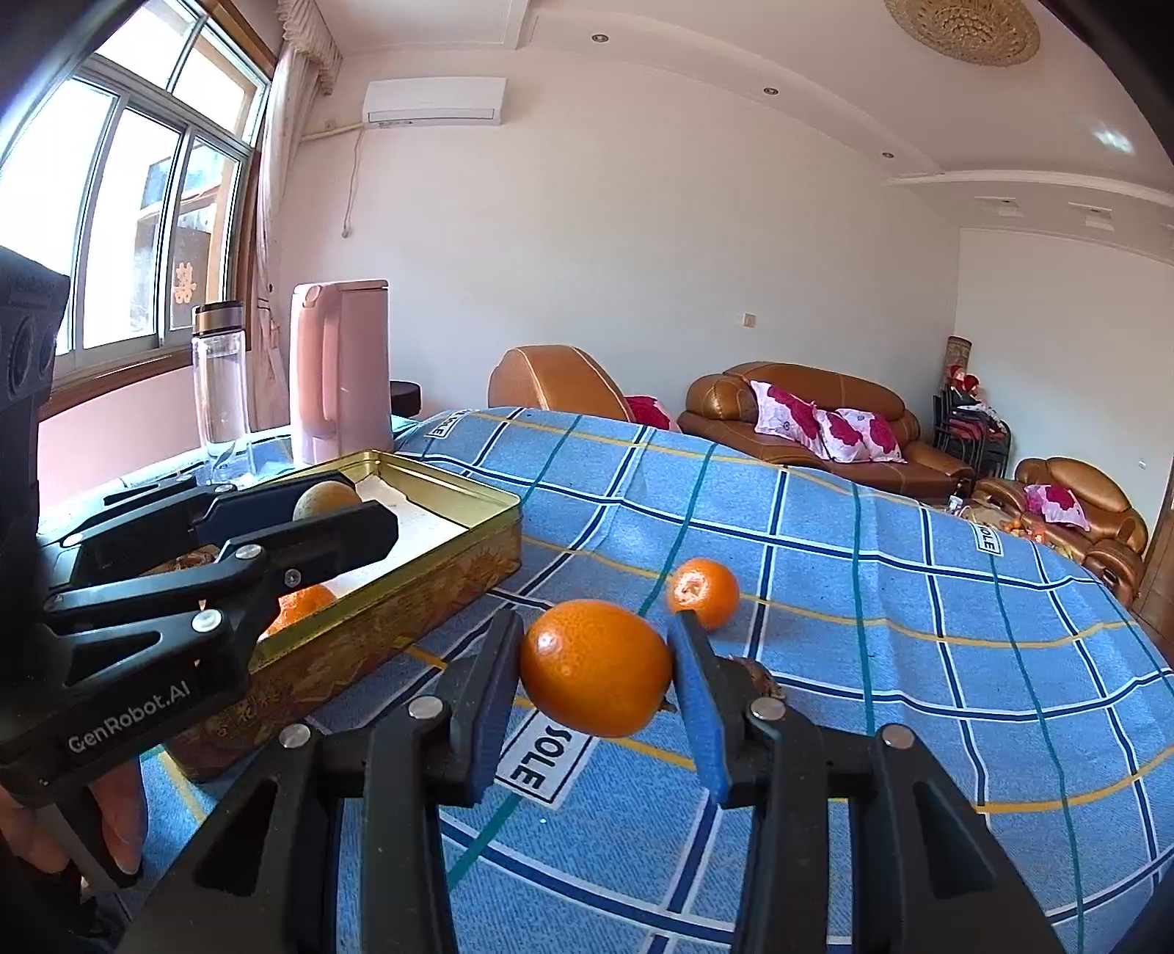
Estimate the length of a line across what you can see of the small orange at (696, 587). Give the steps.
Actual span ≈ 4.7 cm
Opposite edges: (673, 574), (737, 610)
Span in pixels = √((737 - 673)² + (610 - 574)²) = 73 px
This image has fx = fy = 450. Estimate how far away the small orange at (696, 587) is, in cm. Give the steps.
Distance from the camera = focal length × actual span / span in pixels = 450 × 4.7 / 73 = 29.0 cm
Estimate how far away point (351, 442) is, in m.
0.47
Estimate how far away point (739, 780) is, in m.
0.06
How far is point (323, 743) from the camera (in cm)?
6.6
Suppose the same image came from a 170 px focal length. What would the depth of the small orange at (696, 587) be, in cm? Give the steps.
Distance from the camera = focal length × actual span / span in pixels = 170 × 4.7 / 73 = 10.9 cm
